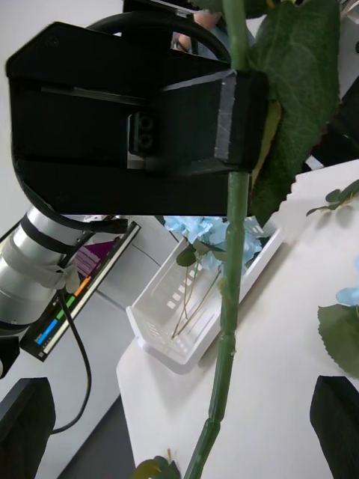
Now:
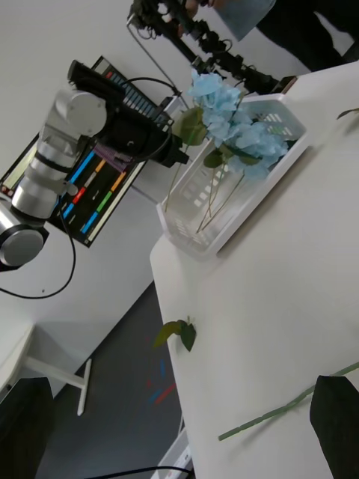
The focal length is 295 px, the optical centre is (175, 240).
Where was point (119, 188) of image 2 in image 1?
[83, 293]
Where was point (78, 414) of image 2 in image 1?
out of view
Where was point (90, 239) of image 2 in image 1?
[45, 352]
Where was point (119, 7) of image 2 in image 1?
hidden
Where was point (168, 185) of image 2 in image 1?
[135, 290]
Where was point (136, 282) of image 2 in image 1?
[97, 402]
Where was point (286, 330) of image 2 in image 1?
[306, 466]
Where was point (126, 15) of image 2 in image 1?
hidden
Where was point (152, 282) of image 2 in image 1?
[115, 401]
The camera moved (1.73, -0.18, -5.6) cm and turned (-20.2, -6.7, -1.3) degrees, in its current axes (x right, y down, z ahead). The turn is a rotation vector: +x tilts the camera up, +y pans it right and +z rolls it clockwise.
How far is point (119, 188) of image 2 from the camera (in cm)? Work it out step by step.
Same point in image 1: (83, 293)
Lens distortion: small
With the camera's turn undone = (83, 293) rotated by (20.2, 6.7, 1.3) degrees = (120, 186)
Parallax in y = 186 - 188 = -2 px, too small to triangulate
Depth by eye ≈ 200.2 cm
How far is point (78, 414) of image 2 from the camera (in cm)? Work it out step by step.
Same point in image 1: out of view, so can't triangulate
Depth by eye ≈ 253.1 cm
